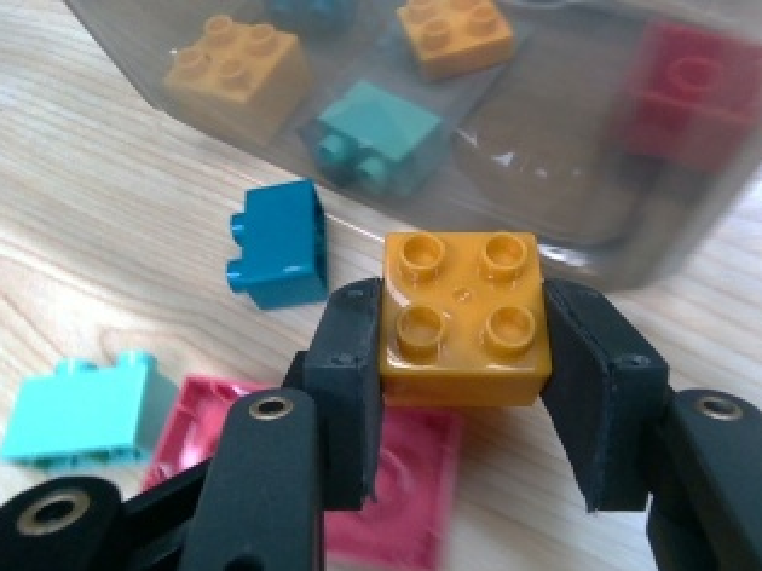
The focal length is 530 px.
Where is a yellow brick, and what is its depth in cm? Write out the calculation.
Position in the image: (460, 335)
Edge pixels: (465, 233), (465, 405)
Apparent size = 405 − 233 = 172 px
Actual size ≈ 3.0 cm
Depth = focal length × actual size ÷ apparent size = 530 × 3.0 ÷ 172 = 9.2 cm
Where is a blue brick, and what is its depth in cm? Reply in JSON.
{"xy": [279, 272], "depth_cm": 13.2}
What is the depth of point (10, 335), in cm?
15.0
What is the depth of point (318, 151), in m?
0.15
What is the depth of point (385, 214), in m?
0.16
